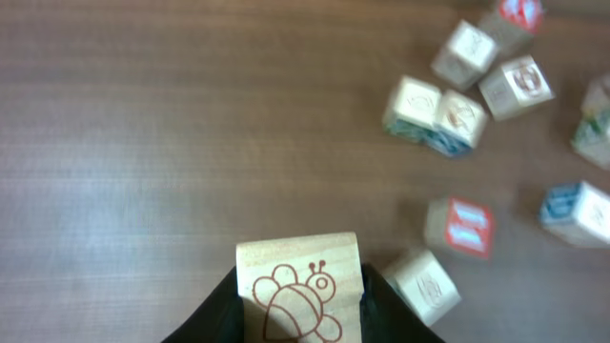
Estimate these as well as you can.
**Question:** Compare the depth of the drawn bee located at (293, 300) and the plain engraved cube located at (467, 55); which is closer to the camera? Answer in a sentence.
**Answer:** Looking at the drawn bee located at (293, 300) and the plain engraved cube located at (467, 55), the camera sits closer to the drawn bee.

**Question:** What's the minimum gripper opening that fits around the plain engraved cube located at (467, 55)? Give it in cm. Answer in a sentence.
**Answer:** The real width of the plain engraved cube located at (467, 55) is roughly 3.7 centimeters.

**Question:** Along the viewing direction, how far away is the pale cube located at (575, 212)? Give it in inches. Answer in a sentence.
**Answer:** In camera coordinates, the pale cube located at (575, 212) has a depth of 8.4 inches.

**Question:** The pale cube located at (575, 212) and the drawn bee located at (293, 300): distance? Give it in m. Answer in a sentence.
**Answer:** The distance of the pale cube located at (575, 212) from the drawn bee located at (293, 300) is about 0.241 meters.

